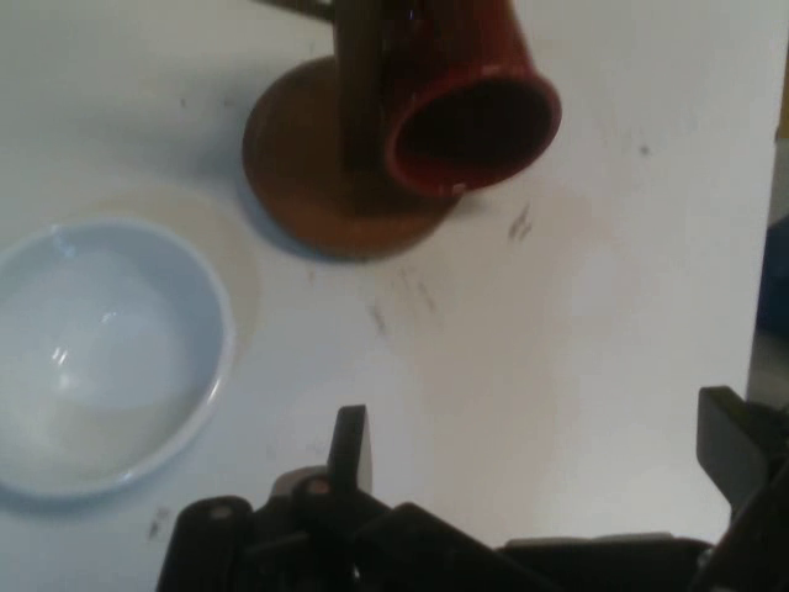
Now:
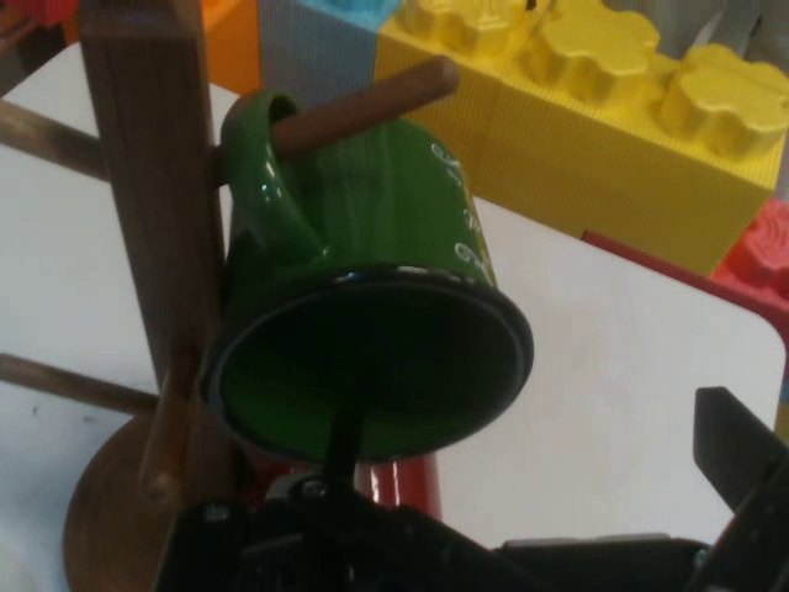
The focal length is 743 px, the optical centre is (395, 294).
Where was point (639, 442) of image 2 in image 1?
[676, 53]
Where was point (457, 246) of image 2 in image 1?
moved
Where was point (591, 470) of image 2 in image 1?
[638, 81]
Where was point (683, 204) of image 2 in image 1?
out of view
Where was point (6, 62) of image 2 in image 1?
out of view
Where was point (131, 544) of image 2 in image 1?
[295, 176]
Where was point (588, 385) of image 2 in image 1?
[628, 17]
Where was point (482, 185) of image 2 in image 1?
out of view
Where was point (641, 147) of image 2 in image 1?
out of view
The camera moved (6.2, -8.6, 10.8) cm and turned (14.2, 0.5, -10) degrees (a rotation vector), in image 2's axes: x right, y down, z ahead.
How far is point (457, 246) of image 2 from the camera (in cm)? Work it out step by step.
In image 1: it moved, so can't triangulate
Estimated depth: about 20.0 cm
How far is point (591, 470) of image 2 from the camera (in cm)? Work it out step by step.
In image 1: (638, 81)
Lens distortion: small
With the camera's turn undone = (638, 81) rotated by (-14.2, -0.5, 10) degrees = (640, 313)
Shift in y = 313 - 470 = -157 px
Pixels from centre = 313 - 294 = 19 px
Depth = (focal length * move down - pixels from centre * move ahead) / shift = (743 * (-8.6) - 19 * 10.8) / (-157) = (-6389.8 - 205.2) / (-157) = -6595 / (-157) = 42.0 cm
